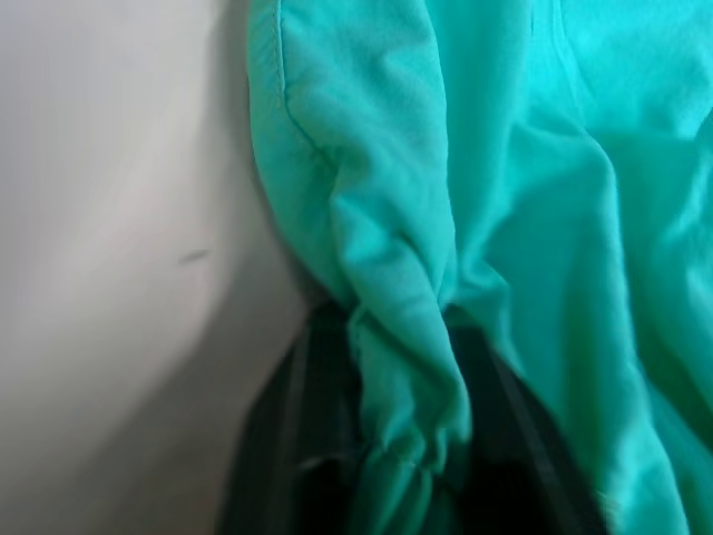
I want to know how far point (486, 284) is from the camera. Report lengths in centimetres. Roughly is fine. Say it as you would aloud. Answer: ten centimetres
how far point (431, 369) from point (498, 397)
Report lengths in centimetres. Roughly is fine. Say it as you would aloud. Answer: one centimetre
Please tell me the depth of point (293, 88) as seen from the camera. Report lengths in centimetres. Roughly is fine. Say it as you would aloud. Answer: nine centimetres
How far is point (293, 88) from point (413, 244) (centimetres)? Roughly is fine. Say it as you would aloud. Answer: four centimetres
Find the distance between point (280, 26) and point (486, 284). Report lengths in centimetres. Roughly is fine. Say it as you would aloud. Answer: seven centimetres
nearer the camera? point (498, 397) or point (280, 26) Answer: point (498, 397)
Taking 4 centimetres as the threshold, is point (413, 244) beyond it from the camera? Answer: yes
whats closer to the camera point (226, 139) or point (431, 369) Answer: point (431, 369)
